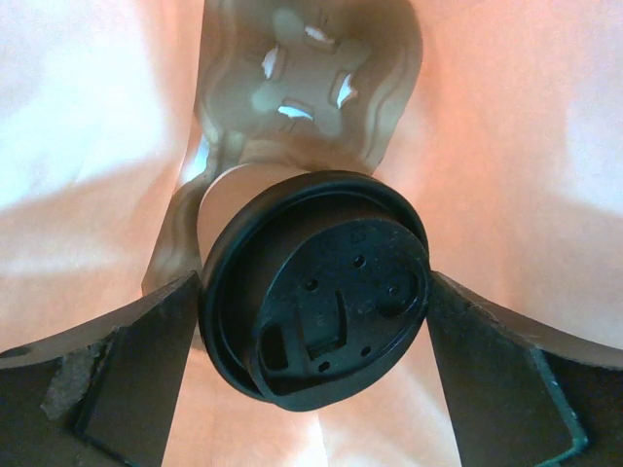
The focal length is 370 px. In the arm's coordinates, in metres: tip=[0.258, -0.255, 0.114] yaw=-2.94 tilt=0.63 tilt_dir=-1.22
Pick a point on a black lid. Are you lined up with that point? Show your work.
Black lid: at (314, 301)
Going straight down, the gripper lands at: (311, 278)
Error right in the picture ≈ 0.005 m
Error up in the picture ≈ 0.004 m
Picture right, in the arm's axes = (cos(yaw), sin(yaw)) = (cos(-2.94), sin(-2.94)) = (-0.980, -0.200)
Picture up, in the arm's axes = (-sin(yaw), cos(yaw)) = (0.200, -0.980)
Move = error right · picture right + error up · picture up = 0.005 · (-0.980, -0.200) + 0.004 · (0.200, -0.980) = (-0.004, -0.005) m
New position = tip + move = (0.258, -0.255) + (-0.004, -0.005) = (0.254, -0.260) m
Distance to move = √((-0.004)² + (-0.005)²) = 0.006 m
Lined up (within 0.02 m)? 0.006 < 0.02, so yes
